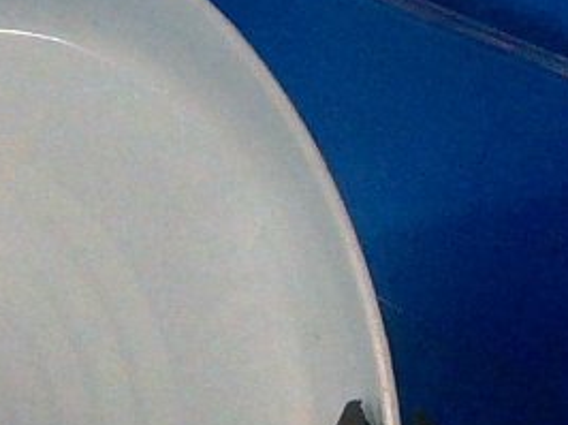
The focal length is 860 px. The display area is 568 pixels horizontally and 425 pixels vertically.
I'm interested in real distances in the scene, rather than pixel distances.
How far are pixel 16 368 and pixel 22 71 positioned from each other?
4.5 cm

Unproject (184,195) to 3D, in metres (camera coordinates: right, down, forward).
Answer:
(-0.014, -0.002, 0.118)

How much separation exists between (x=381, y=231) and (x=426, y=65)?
9.9cm

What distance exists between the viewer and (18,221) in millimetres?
132

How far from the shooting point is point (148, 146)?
121 millimetres

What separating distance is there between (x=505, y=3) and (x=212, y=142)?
787mm

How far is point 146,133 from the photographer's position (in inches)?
4.79

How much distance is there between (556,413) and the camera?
0.441 metres

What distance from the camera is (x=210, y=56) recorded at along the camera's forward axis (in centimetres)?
10.8

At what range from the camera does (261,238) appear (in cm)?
10.9

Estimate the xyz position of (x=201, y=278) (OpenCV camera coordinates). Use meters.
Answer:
(-0.011, 0.009, 0.115)

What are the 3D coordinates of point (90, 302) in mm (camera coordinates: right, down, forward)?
(-28, 13, 124)

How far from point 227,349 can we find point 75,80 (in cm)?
4.7

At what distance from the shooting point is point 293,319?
0.103 meters

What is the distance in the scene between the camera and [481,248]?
44.6cm

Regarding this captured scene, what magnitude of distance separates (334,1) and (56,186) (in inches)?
12.92

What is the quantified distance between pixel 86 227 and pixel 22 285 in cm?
1.4

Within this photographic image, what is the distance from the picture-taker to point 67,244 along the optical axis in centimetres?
12.7
